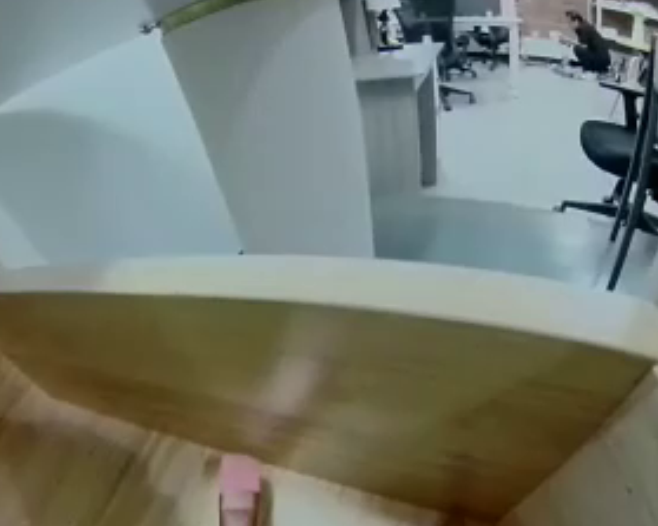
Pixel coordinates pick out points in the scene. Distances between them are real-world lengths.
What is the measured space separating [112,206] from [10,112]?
27.3 centimetres

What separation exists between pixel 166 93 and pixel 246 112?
41.4cm

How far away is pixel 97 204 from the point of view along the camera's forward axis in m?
0.65

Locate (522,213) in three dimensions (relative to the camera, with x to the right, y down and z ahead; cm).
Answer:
(68.7, -20.4, 132.0)

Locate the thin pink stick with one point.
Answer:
(239, 515)

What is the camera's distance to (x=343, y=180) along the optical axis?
0.66 m

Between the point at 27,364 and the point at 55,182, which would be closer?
the point at 27,364

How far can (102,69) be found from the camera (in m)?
0.63

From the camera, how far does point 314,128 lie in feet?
1.88

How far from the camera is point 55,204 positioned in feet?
1.83

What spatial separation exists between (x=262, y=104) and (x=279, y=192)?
14.4cm

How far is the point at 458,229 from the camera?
1.26 metres

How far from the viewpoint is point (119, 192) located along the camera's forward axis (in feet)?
2.30

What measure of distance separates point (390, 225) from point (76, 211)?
38.87 inches

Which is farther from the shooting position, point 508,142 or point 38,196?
point 508,142

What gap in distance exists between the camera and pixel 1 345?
0.13m

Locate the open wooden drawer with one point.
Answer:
(295, 380)

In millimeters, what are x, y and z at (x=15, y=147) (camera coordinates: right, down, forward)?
(-488, -235, 476)

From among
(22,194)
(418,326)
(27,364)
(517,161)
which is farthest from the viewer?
(517,161)
